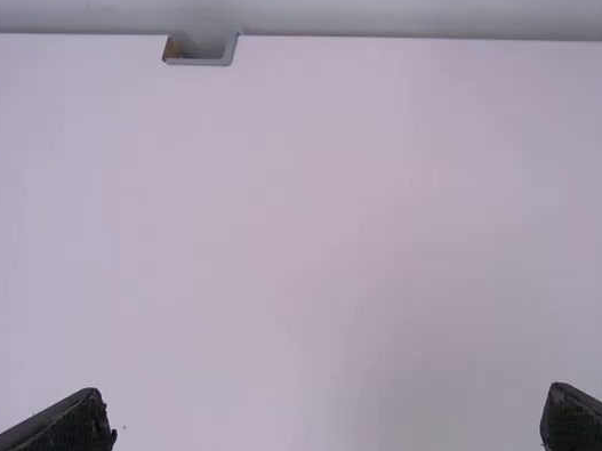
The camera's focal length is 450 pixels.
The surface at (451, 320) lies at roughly 28.3 cm from the camera.
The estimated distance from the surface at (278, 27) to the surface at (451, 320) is 29.6 cm.
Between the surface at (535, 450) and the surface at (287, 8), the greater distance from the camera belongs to the surface at (287, 8).
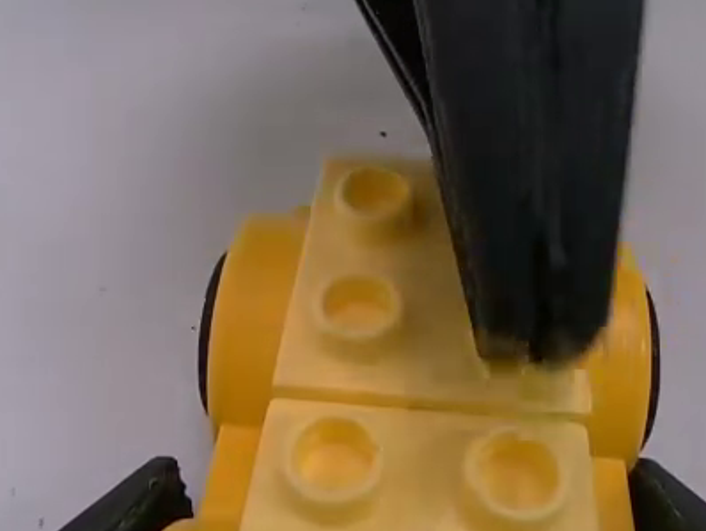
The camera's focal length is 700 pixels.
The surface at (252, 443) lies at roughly 8.3 cm from the camera.
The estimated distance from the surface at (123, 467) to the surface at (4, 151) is 8.3 cm.
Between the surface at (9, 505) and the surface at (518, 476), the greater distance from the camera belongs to the surface at (9, 505).
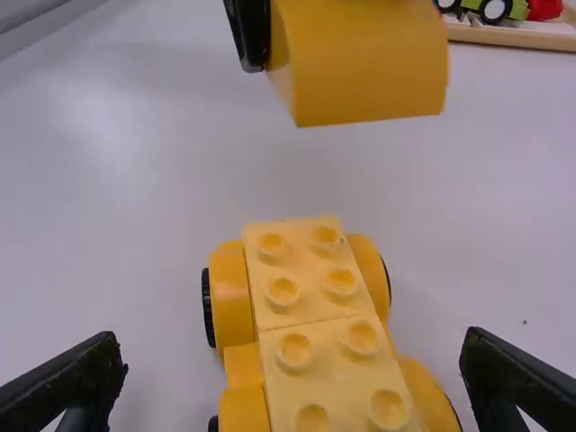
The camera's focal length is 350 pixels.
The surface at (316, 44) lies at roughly 6.8 cm from the camera.
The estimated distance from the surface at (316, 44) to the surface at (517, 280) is 14.0 cm.
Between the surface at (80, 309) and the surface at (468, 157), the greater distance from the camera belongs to the surface at (468, 157).
